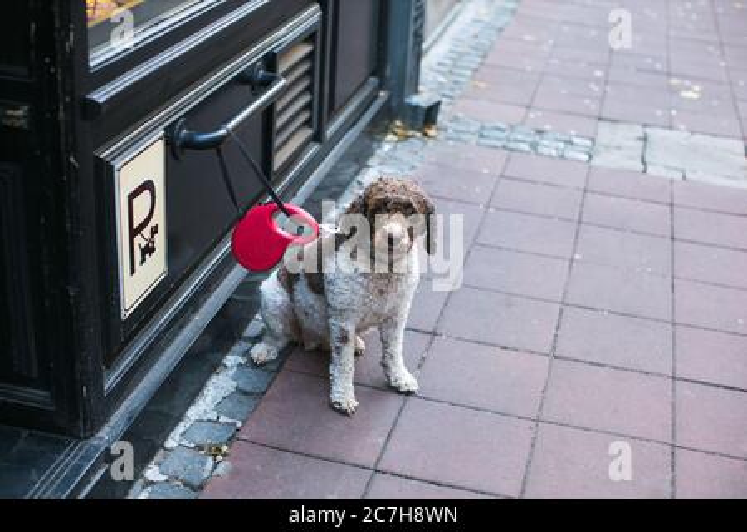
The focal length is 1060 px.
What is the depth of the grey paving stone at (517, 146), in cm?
688.1
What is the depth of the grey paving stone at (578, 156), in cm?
681.2
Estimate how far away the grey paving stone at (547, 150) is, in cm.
684.0
